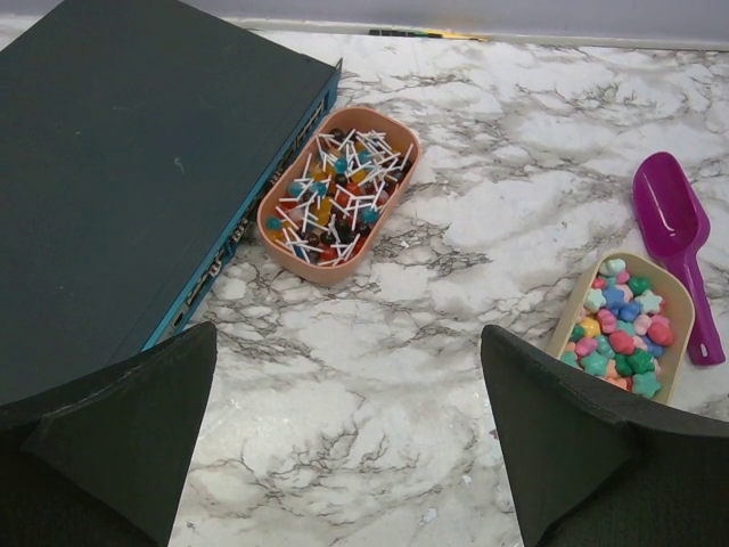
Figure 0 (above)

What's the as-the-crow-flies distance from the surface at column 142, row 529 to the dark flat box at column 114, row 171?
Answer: 0.375 metres.
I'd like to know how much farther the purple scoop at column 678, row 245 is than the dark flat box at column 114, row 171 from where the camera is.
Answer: 0.062 metres.
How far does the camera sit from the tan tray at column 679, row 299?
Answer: 0.431 metres.
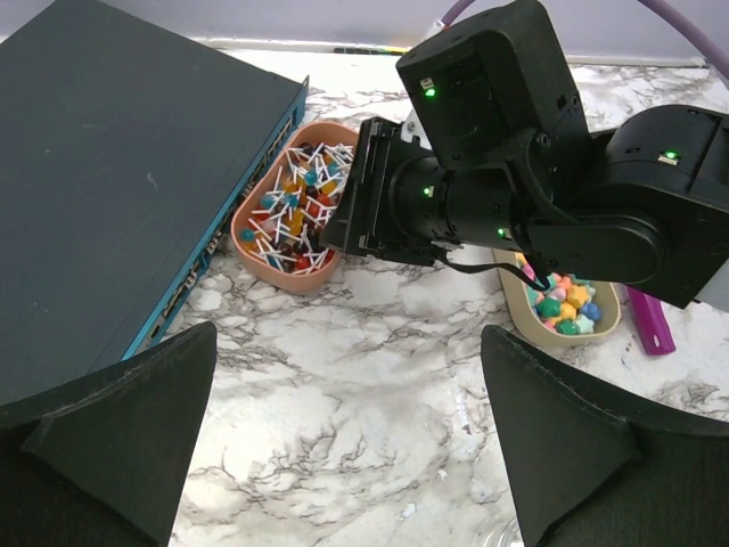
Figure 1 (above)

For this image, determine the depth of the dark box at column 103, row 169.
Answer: 0.409 metres.
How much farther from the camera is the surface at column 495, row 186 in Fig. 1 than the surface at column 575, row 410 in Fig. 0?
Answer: 0.158 metres.
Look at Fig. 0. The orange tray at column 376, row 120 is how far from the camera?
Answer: 0.468 metres.
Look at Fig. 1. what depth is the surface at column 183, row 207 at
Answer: 0.407 metres.
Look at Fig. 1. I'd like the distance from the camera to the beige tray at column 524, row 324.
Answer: 0.442 metres.
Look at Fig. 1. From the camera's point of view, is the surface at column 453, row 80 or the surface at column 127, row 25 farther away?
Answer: The surface at column 127, row 25.
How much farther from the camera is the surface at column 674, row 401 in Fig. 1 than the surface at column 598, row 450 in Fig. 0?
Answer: 0.385 metres.
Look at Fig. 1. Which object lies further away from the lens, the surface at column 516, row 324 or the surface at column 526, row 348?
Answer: The surface at column 516, row 324.
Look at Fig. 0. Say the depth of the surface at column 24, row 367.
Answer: 0.322 metres.
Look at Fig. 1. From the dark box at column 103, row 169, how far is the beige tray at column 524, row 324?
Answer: 0.427 metres.
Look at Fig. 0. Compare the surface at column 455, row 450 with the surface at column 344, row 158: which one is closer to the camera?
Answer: The surface at column 455, row 450.
